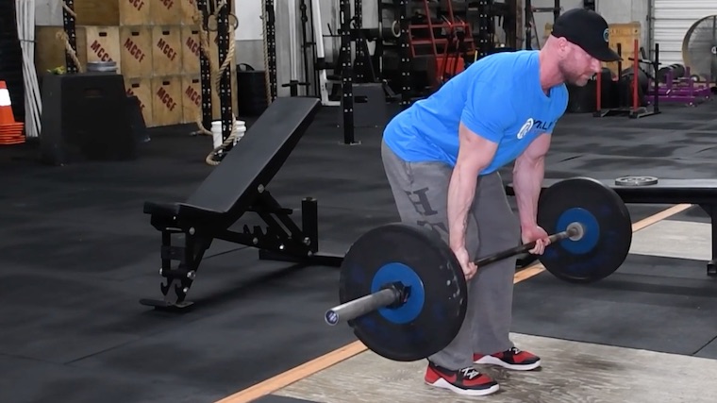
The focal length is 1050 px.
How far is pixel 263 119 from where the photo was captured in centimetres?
442

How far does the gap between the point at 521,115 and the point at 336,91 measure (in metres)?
10.1

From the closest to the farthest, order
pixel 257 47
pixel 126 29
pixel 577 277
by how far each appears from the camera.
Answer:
pixel 577 277, pixel 126 29, pixel 257 47

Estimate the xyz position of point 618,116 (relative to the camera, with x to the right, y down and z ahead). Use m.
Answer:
(2.68, -0.87, 10.77)

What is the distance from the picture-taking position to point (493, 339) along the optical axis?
118 inches

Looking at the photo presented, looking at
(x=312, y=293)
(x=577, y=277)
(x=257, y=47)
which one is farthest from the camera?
(x=257, y=47)

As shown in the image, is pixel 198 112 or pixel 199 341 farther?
pixel 198 112

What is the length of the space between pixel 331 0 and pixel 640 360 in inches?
400

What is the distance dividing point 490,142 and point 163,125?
8453mm

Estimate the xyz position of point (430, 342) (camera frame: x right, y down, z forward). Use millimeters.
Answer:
(169, 329, 2445)

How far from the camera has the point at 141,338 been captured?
3.54 m

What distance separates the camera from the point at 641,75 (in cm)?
1104

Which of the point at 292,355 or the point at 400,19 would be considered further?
the point at 400,19

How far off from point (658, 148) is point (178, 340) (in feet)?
18.5

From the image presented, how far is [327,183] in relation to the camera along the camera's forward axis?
6.82 m

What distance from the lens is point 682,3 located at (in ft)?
43.8

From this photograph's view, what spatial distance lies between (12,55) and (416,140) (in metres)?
7.71

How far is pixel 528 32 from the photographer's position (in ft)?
38.4

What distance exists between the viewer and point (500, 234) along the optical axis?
286 cm

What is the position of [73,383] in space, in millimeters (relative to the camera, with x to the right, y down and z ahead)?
(-838, 535, 3072)

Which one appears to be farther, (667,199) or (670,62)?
(670,62)

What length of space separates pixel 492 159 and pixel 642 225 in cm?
286

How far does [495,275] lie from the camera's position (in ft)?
9.48
